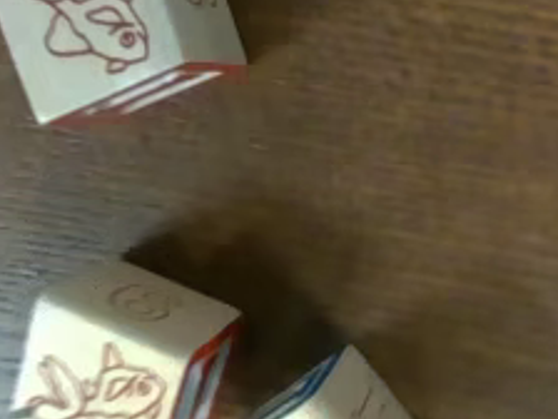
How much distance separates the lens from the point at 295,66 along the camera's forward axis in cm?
15.8

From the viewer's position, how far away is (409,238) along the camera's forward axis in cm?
15.6

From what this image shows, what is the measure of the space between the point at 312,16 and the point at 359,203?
36 mm

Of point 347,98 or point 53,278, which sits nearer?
point 347,98

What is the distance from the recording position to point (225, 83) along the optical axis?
163 millimetres

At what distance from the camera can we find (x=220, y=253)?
167 mm

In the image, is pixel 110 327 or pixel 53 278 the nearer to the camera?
pixel 110 327

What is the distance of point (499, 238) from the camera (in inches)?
5.94

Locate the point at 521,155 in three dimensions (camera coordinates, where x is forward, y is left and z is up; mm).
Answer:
(148, -44, 9)

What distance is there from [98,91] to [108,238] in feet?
0.150

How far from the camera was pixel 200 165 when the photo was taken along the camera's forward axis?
6.55 inches

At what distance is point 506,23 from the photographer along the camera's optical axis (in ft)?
0.480

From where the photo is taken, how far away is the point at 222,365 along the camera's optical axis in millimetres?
162

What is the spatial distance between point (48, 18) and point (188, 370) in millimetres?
63

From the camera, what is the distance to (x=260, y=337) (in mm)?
167

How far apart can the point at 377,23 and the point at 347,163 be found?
0.026 metres

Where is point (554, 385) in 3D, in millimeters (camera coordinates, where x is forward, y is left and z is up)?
(151, -52, -34)

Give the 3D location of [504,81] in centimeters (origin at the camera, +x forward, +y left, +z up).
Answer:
(14.7, -4.0, 2.3)

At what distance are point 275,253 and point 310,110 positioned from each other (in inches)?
1.14

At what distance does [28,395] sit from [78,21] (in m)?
0.068

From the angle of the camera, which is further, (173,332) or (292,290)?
(292,290)
